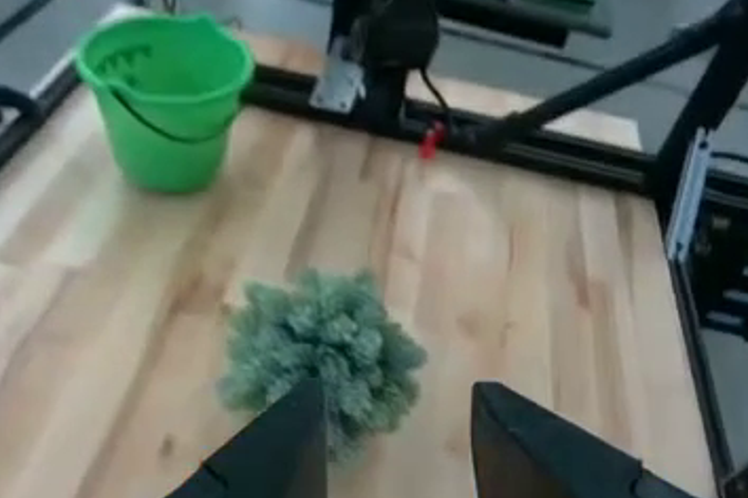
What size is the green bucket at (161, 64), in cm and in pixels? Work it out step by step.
Physical size ≈ 18.5 cm
Edge pixels: (164, 17), (164, 190)
Size in the image = 190 − 17 = 173 px
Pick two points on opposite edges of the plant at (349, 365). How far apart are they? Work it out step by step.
Physical size ≈ 13.8 cm
Edge pixels: (241, 310), (414, 398)
Size in the image = √((414 − 241)² + (398 − 310)²) = 194 px
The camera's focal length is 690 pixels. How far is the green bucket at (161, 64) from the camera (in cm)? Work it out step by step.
Distance from the camera = focal length × physical size / size in the image = 690 × 18.5 / 173 = 73.8 cm
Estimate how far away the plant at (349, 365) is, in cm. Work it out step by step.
Distance from the camera = focal length × physical size / size in the image = 690 × 13.8 / 194 = 49.1 cm
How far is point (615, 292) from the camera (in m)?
0.72
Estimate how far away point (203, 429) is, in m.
0.54
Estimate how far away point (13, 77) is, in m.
2.28
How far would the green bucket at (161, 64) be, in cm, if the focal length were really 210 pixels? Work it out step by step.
Distance from the camera = focal length × physical size / size in the image = 210 × 18.5 / 173 = 22.5 cm
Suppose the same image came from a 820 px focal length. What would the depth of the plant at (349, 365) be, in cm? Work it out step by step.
Distance from the camera = focal length × physical size / size in the image = 820 × 13.8 / 194 = 58.3 cm
